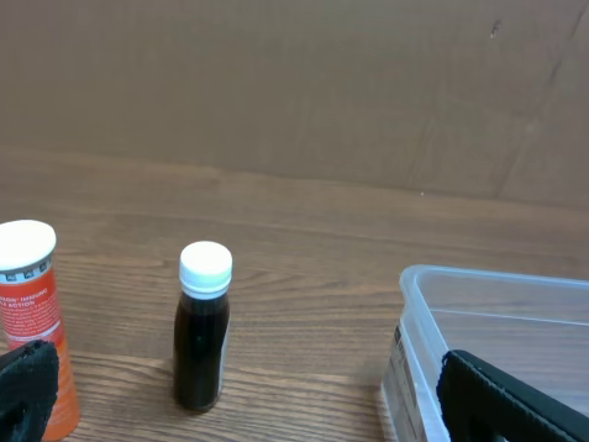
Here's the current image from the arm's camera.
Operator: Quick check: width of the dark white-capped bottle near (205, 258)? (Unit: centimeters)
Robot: 3.0 cm
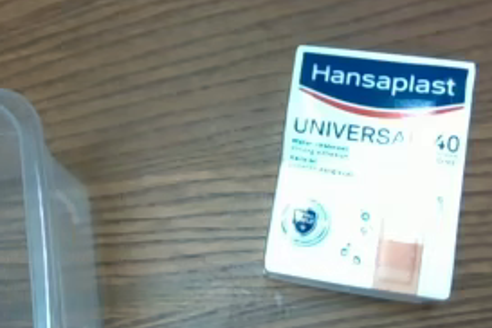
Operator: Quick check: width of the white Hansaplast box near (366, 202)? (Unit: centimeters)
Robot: 7.7 cm
